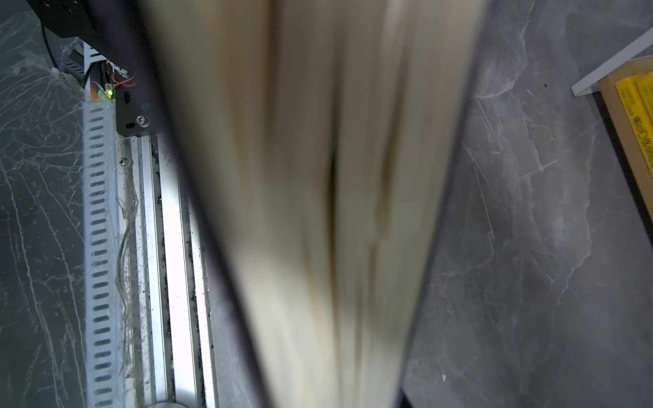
- Depth estimate for the spot at pixel (147,105), please. Answer in a sentence.
- I'd say 27.9 cm.
- What depth would a depth sensor at the camera report for the spot at pixel (535,282)? Tell me briefly.
- Looks like 24.7 cm.
- What is the depth value of the spot at pixel (437,286)? Tell me briefly.
- 24.8 cm, roughly.
- Measure the straight-line distance from the spot at pixel (227,301) to the spot at pixel (535,282). Tell me briefly.
- Best guess: 33.5 cm.
- At what distance from the camera does the spot at pixel (435,329) appear? Answer in a sentence.
- It's roughly 24.2 cm from the lens.
- How far back from the lens is the spot at pixel (423,352)? Tell me briefly.
- Roughly 23.8 cm from the viewpoint.
- How far away from the viewer does the spot at pixel (227,301) sit? Answer in a sentence.
- I'd say 25.2 cm.
- Find the depth of the spot at pixel (517,304). Answer in a sentence.
- The depth is 24.4 cm.
